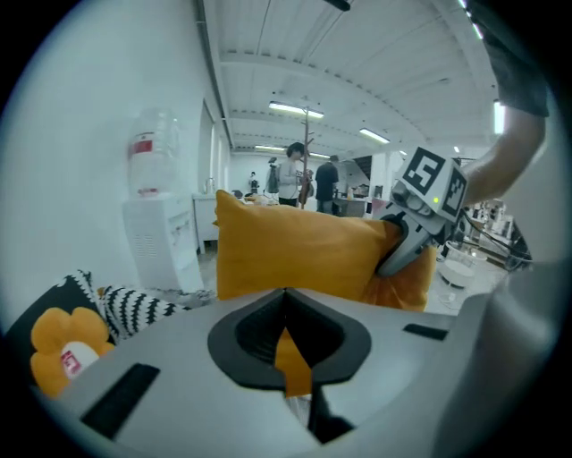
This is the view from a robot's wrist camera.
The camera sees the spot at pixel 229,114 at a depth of 9.0 feet.
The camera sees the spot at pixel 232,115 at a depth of 9.1 feet.
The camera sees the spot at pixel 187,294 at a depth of 1.1 feet.
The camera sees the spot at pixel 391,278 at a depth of 0.5 feet.
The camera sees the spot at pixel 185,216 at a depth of 2.3 feet.
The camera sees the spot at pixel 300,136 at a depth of 14.5 feet.
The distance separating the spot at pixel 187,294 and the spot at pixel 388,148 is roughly 19.5 feet.
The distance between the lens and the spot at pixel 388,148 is 12.1 feet.
